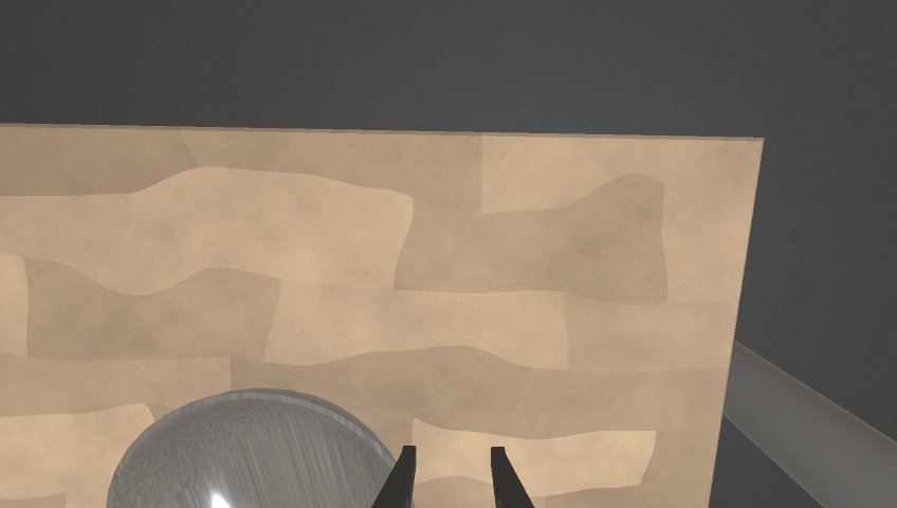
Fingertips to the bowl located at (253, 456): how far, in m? Around 0.161 m
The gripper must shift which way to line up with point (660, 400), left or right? Right
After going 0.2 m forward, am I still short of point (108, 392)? Nope
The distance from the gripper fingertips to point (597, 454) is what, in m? Around 0.145 m
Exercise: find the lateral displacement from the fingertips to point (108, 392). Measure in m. Left by 0.197 m
